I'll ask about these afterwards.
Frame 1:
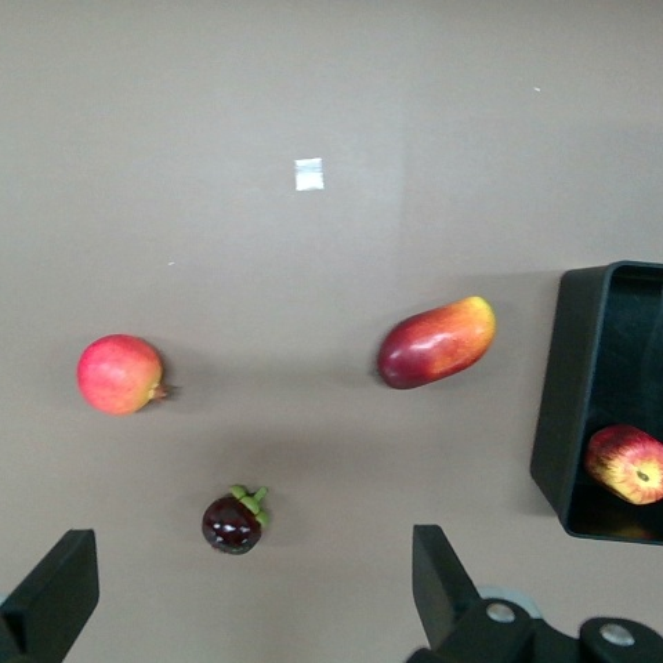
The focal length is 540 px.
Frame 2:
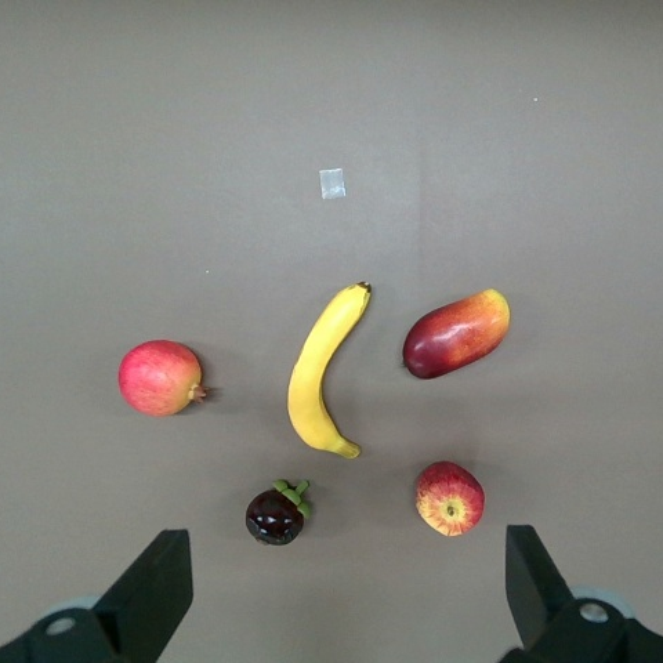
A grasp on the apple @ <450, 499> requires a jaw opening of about 7.6cm.
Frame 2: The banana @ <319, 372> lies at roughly 55.2cm from the camera.
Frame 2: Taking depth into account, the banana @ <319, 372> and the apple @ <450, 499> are 18.6cm apart.
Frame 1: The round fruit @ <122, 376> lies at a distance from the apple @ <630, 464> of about 47.6cm.
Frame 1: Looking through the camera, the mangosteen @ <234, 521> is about 52.8cm away.
